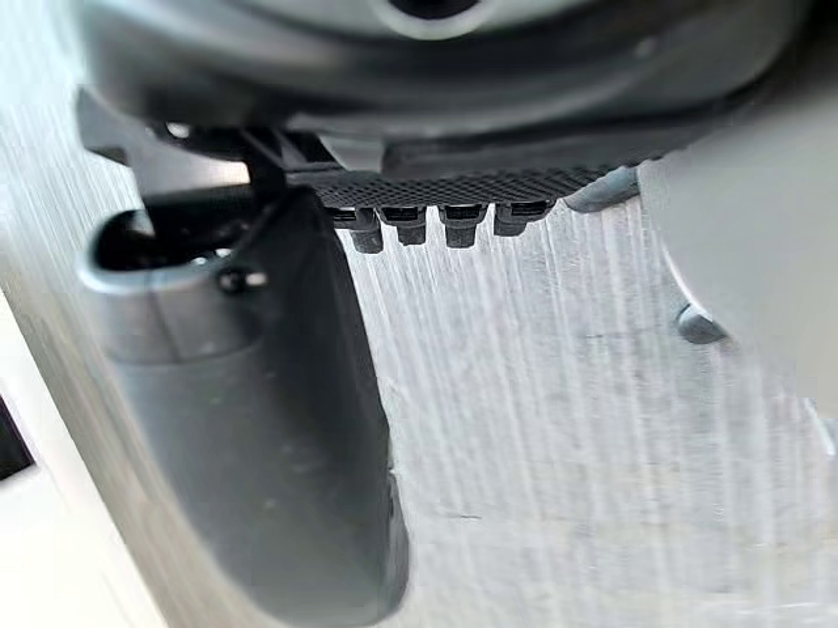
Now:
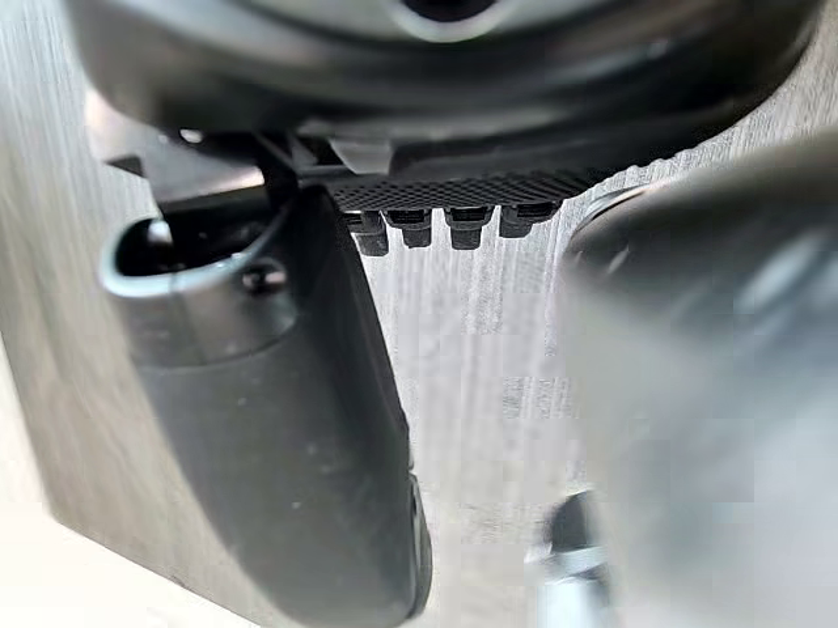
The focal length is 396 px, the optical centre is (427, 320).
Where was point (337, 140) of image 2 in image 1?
on the gripper
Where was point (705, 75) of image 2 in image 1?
on the gripper
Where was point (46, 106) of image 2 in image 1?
hidden
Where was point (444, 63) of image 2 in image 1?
on the gripper
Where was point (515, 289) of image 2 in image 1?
[535, 292]
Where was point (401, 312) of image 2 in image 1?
[434, 346]
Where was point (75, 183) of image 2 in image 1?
hidden
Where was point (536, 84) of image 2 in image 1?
on the gripper
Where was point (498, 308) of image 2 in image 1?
[524, 314]
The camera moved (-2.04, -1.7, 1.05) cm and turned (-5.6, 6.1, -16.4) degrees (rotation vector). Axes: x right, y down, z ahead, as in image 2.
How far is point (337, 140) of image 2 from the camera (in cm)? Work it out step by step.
Match in image 1: it moves with the camera, so can't triangulate
Estimated depth ≈ 5.5 cm
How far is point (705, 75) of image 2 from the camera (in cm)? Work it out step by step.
Match in image 1: it moves with the camera, so can't triangulate
Estimated depth ≈ 5.0 cm
